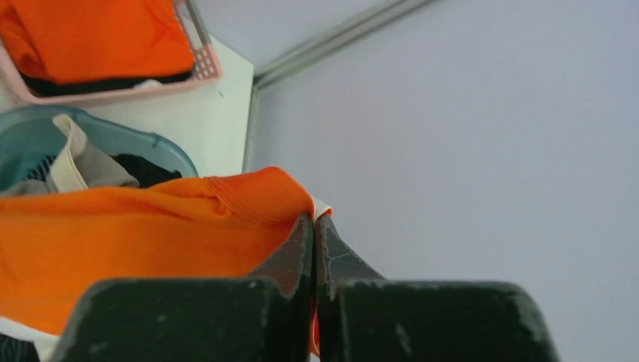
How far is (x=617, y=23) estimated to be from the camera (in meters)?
0.382

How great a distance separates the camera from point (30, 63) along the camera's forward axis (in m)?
0.366

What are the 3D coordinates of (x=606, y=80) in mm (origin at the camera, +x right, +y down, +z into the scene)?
(334, -117, 373)

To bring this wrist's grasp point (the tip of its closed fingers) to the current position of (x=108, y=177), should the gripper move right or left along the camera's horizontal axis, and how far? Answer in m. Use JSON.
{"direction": "left", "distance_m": 0.232}

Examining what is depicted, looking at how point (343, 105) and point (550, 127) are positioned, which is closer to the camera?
point (550, 127)

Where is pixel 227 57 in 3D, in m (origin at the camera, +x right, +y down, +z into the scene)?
(-0.194, -0.268, 0.699)

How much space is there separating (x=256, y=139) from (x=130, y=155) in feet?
1.116

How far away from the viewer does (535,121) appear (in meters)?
0.407

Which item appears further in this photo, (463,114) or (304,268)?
(463,114)

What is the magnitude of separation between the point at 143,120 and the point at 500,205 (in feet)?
1.786

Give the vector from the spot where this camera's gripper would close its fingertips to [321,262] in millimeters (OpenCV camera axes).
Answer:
(3, 6, -59)

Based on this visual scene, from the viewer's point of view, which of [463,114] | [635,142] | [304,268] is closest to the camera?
[304,268]

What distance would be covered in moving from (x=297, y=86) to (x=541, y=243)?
540mm

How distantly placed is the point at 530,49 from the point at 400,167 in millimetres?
234

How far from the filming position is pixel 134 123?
51.6cm

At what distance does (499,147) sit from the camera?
1.397 ft

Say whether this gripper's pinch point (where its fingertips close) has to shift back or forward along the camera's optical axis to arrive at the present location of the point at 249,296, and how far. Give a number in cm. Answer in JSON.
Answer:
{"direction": "back", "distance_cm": 11.6}

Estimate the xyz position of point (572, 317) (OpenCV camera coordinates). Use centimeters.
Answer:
(26.4, 14.1, 33.5)

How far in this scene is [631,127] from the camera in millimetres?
348

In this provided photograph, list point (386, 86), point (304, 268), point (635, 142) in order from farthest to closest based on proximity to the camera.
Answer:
point (386, 86)
point (635, 142)
point (304, 268)

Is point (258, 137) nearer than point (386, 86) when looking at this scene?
No

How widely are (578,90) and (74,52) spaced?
613 mm

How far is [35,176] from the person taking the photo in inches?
14.97

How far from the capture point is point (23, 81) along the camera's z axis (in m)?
0.353

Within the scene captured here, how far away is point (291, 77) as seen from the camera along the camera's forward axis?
0.739m

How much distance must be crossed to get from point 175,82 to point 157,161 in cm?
13.5

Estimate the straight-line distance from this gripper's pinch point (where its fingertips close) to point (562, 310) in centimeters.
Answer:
34.4
